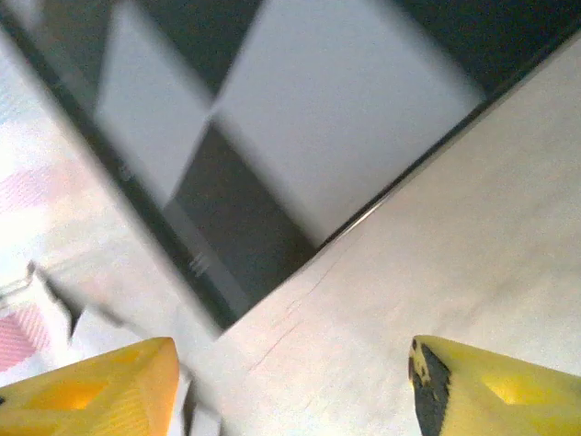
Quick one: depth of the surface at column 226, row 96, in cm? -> 8.1cm
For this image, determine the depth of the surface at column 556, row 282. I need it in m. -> 0.091m
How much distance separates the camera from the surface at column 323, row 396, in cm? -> 16.6cm
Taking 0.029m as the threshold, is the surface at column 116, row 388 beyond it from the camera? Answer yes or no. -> yes
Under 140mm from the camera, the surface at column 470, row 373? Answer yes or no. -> yes
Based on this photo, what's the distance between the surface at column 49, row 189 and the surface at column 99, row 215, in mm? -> 80mm
